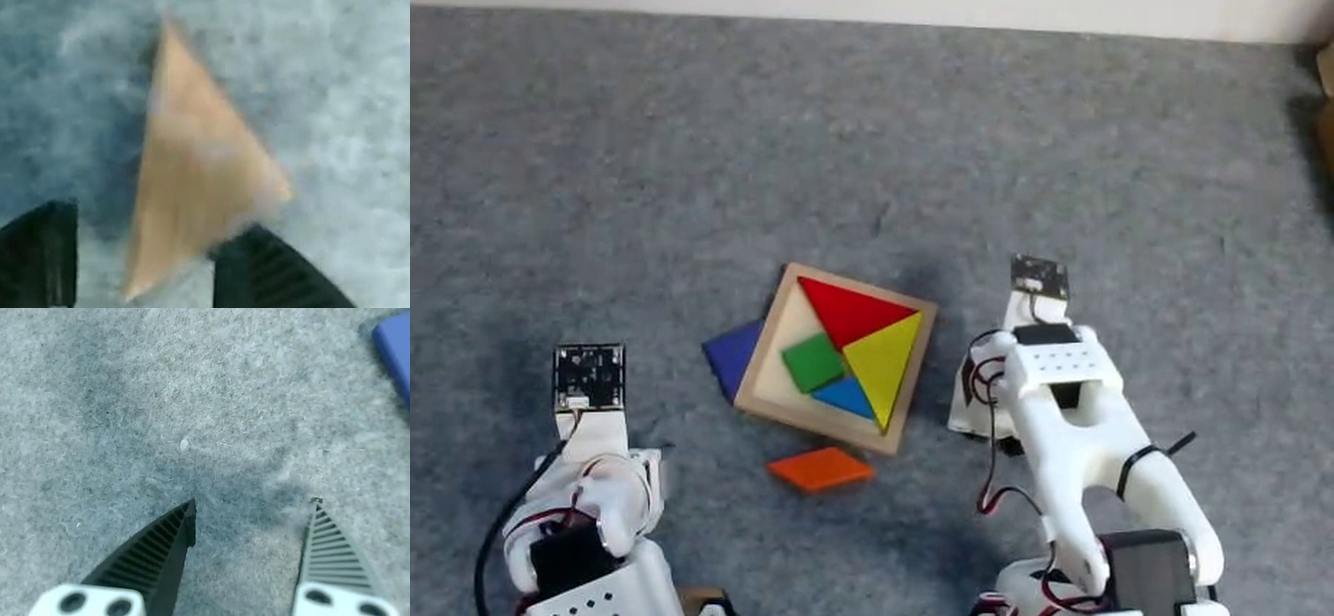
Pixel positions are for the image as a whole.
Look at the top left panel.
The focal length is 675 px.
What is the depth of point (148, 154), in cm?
11.0
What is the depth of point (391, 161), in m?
0.112
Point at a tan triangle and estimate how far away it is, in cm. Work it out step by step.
Pixel: (198, 167)
Endpoints: (142, 158), (287, 178)
Apparent size = √((287 - 142)² + (178 - 158)²) = 146 px
Actual size ≈ 2.5 cm
Distance from the camera = focal length × actual size / apparent size = 675 × 2.5 / 146 = 11.6 cm
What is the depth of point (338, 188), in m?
0.114
